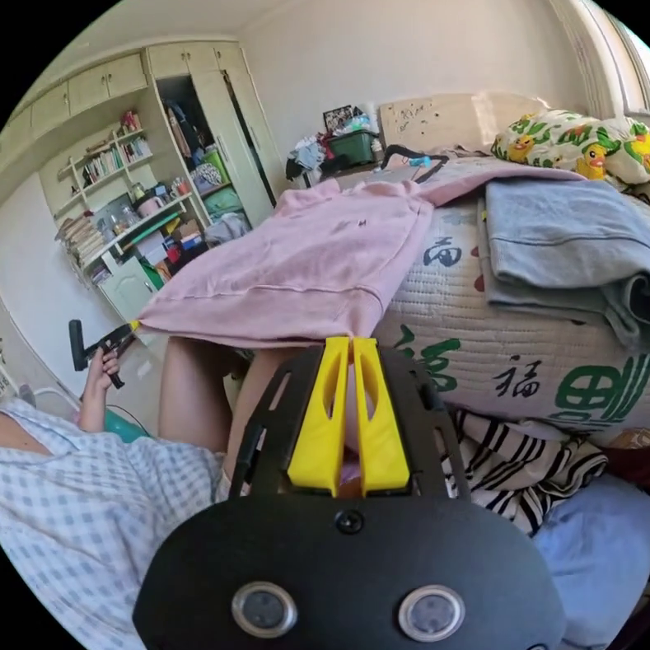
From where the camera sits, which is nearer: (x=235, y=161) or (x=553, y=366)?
(x=553, y=366)

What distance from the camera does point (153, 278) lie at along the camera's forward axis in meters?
1.886

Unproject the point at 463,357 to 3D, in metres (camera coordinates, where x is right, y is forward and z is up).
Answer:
(0.163, 0.244, -0.037)

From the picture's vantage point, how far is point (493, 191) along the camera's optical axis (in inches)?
12.23

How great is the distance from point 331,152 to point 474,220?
2.223m

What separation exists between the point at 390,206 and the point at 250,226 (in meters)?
2.460

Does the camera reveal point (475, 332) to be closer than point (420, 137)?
Yes

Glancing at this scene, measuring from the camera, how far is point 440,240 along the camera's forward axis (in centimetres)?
31.2

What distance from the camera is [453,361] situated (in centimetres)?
25.3

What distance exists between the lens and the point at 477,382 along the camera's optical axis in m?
0.242

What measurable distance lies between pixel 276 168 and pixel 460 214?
9.571 ft

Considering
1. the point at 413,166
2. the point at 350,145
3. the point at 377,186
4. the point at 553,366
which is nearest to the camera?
the point at 553,366

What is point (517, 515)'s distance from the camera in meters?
0.207

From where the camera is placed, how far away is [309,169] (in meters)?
2.023

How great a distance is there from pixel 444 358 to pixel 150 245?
2.618 m

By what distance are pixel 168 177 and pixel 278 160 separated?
1320 millimetres

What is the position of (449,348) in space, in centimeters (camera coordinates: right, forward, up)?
(14.8, 25.2, -2.7)

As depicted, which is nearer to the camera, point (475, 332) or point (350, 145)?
point (475, 332)

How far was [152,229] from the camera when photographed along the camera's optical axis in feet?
5.690

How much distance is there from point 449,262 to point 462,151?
74.70 inches

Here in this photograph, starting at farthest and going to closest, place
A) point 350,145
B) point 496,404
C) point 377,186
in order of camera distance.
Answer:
1. point 350,145
2. point 377,186
3. point 496,404

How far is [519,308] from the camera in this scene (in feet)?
0.631

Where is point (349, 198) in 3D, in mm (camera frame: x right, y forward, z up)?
(68, 661, 389)
